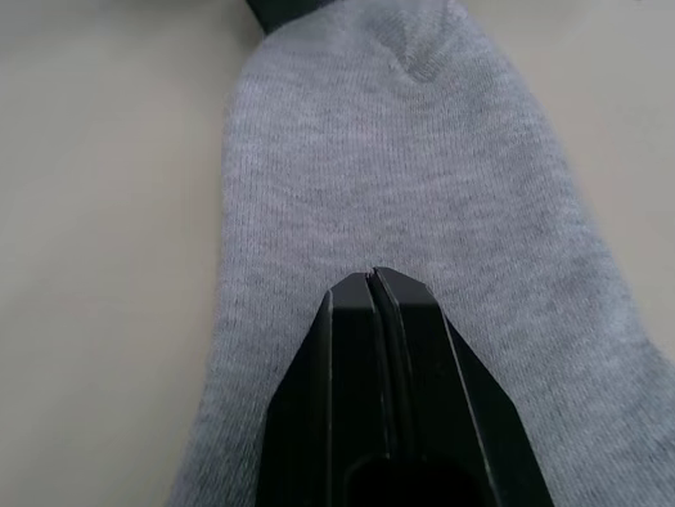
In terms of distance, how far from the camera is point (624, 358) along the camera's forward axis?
7.8 cm

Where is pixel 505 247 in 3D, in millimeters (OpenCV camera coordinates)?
(32, -1, 97)

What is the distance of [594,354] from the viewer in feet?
0.262

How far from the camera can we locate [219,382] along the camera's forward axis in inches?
3.28

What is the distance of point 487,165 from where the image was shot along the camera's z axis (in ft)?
0.353

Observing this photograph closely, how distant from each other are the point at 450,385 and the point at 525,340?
0.029m

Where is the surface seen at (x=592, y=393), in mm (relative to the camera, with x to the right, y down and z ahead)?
(39, 21, 77)

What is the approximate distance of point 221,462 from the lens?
75 mm

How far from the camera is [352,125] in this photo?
0.119m

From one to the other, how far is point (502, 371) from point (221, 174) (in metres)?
0.080

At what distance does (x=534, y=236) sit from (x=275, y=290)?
0.165 feet

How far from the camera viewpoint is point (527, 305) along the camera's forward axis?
0.089 metres

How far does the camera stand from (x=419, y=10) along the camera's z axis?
133 millimetres

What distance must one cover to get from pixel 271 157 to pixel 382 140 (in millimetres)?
26

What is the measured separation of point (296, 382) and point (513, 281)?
4.7cm

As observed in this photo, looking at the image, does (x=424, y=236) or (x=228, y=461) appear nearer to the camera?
(x=228, y=461)

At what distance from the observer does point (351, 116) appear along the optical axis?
12.0 cm

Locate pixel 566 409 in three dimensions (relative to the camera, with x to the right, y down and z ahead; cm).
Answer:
(3.5, 2.4, 7.8)

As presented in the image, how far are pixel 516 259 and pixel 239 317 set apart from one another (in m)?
0.052

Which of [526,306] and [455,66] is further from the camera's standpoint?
[455,66]

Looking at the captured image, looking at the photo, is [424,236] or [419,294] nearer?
[419,294]
